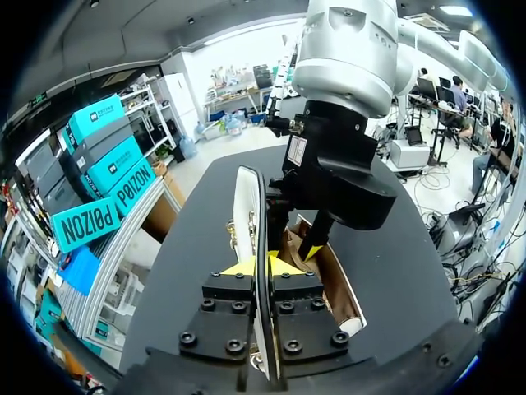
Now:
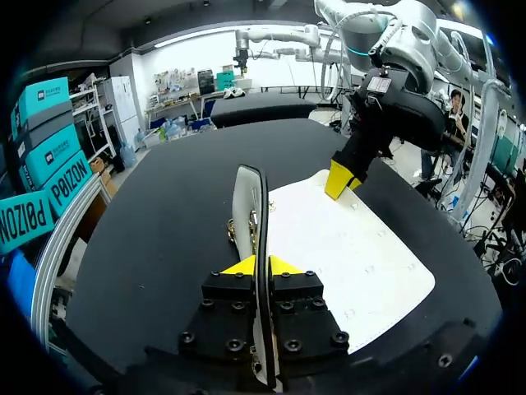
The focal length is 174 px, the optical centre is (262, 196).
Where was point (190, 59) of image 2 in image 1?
[243, 54]
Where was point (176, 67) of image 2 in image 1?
[230, 63]
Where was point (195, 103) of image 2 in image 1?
[253, 96]
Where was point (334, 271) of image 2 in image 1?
hidden
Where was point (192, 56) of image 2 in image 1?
[245, 51]
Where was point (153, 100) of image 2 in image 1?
[210, 94]
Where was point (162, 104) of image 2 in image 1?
[220, 98]
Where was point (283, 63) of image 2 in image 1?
hidden
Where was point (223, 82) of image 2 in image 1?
hidden
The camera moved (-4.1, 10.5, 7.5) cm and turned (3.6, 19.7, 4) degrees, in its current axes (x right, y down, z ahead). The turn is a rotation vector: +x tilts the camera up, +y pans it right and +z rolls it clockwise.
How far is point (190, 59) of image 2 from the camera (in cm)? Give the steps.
In image 1: (243, 54)
Lens distortion: too large to triangulate
Depth by eye: about 308.5 cm
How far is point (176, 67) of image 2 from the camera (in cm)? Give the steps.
In image 1: (230, 63)
Lens distortion: too large to triangulate
Depth by eye: about 310.6 cm
